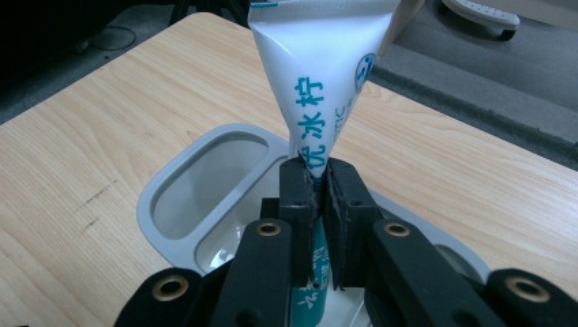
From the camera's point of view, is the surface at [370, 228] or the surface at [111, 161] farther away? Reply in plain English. I'd go with the surface at [111, 161].
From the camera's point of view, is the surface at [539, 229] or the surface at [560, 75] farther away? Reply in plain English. I'd go with the surface at [560, 75].
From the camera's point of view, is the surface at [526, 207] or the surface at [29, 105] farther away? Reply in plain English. I'd go with the surface at [29, 105].
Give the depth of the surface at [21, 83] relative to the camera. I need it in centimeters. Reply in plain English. It's roughly 118.1 cm from the lens.
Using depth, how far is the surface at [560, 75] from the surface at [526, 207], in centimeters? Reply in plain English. That's roughly 152.0 cm.
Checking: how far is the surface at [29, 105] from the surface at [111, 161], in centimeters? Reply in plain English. It comes to 120.0 cm.
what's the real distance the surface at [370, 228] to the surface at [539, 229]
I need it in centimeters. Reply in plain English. It's about 26.5 cm.
